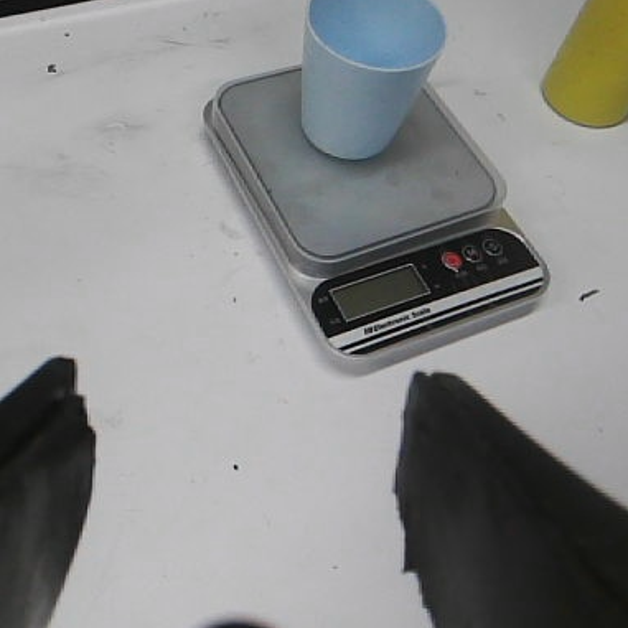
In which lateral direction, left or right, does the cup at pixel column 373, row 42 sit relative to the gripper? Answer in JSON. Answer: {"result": "right"}
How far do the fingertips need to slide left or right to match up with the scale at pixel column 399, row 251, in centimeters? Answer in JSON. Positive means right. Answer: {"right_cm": 8.3}
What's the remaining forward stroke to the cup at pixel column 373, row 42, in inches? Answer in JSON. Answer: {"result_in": 14.6}
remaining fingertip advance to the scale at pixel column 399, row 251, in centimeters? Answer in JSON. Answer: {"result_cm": 33.0}
